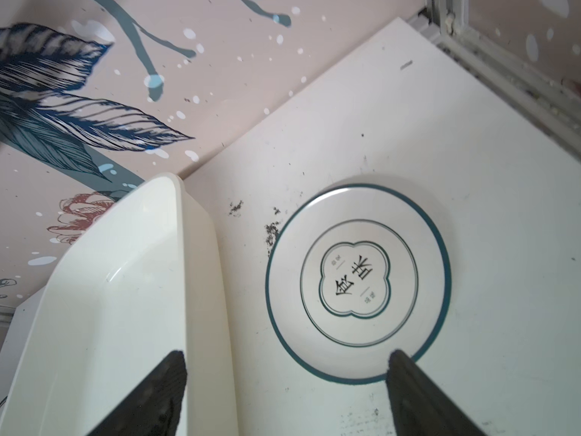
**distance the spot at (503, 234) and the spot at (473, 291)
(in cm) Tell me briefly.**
The spot at (473, 291) lies at a distance from the spot at (503, 234) of about 5.2 centimeters.

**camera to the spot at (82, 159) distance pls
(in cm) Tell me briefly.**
The spot at (82, 159) lies at roughly 44.8 centimeters from the camera.

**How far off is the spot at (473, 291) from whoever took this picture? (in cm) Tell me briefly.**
The camera is separated from the spot at (473, 291) by 20.8 centimeters.

